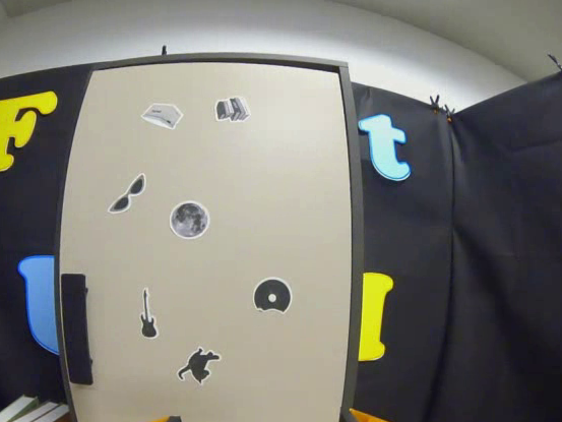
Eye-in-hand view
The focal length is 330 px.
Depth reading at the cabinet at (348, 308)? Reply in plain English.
Roughly 0.37 meters from the viewpoint.
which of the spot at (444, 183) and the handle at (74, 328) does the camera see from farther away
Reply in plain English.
The spot at (444, 183) lies farther out.
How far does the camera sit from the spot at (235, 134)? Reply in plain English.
Around 0.40 meters.
